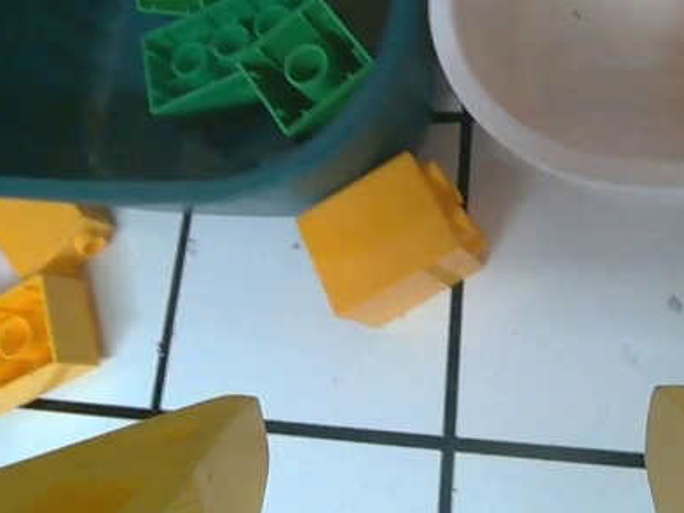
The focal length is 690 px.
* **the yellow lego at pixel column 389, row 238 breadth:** 4.4 cm.
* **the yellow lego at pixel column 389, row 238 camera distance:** 18.6 cm.
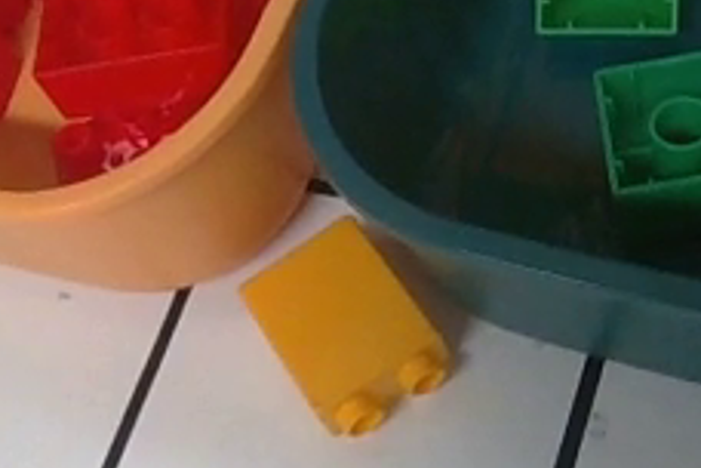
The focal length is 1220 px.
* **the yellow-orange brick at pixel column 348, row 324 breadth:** 3.0 cm.
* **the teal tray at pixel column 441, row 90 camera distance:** 28.3 cm.
